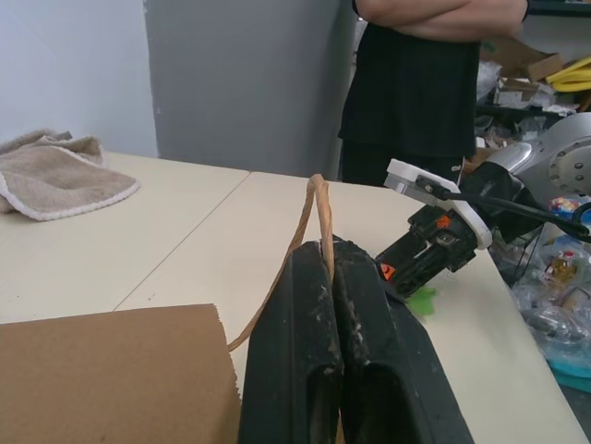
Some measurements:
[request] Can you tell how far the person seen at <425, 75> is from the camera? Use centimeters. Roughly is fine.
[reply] I'd say 86 centimeters.
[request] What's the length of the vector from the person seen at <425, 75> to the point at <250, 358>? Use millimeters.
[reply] My estimate is 938 millimeters.
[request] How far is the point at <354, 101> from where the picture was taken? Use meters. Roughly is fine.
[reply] It's about 0.91 meters away.
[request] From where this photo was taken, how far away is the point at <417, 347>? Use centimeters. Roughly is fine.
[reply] I'd estimate 6 centimeters.
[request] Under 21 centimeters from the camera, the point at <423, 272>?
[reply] No
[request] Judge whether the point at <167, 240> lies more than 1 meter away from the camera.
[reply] No
